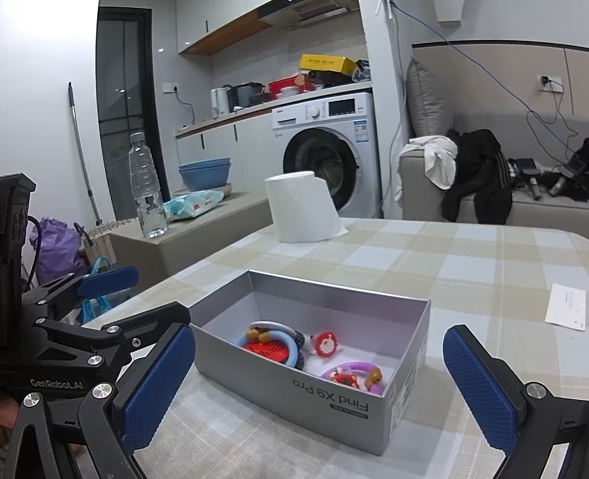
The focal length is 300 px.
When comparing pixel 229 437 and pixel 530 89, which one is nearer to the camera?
pixel 229 437

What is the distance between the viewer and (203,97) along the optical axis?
2472 millimetres

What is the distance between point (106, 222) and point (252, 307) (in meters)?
1.456

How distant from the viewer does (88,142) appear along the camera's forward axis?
124.2cm

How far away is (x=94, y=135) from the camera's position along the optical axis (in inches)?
49.95

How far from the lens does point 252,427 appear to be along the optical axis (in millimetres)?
184

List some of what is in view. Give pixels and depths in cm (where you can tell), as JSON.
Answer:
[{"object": "purple ring", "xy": [353, 374]}, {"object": "white slip", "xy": [566, 306], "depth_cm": 21.5}]

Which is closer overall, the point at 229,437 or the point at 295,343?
the point at 229,437

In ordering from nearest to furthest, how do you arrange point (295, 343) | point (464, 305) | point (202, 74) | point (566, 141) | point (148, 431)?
point (148, 431) < point (295, 343) < point (464, 305) < point (566, 141) < point (202, 74)

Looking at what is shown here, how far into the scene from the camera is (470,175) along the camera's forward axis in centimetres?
106.5

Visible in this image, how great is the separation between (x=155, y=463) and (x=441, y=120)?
1579 millimetres

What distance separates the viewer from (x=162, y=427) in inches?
7.29

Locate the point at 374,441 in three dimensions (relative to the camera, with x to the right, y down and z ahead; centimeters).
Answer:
(4.4, 11.9, 14.1)

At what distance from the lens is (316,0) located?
1.470 m

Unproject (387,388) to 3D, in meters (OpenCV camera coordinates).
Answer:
(0.045, 0.074, 0.128)

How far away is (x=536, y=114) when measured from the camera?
3.670ft

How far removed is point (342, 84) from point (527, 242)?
1.376m

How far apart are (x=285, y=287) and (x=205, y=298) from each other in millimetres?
75
